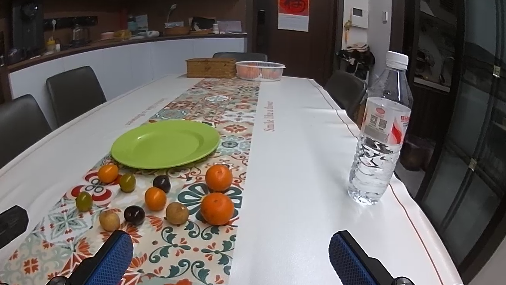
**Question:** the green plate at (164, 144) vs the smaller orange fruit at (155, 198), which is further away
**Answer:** the green plate

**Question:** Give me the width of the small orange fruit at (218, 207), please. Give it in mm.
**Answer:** roughly 40 millimeters

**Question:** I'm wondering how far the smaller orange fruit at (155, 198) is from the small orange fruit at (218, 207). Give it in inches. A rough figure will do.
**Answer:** roughly 3 inches

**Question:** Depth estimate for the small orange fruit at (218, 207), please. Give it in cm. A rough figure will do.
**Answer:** roughly 28 centimeters

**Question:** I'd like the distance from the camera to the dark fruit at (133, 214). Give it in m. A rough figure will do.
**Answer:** roughly 0.27 meters

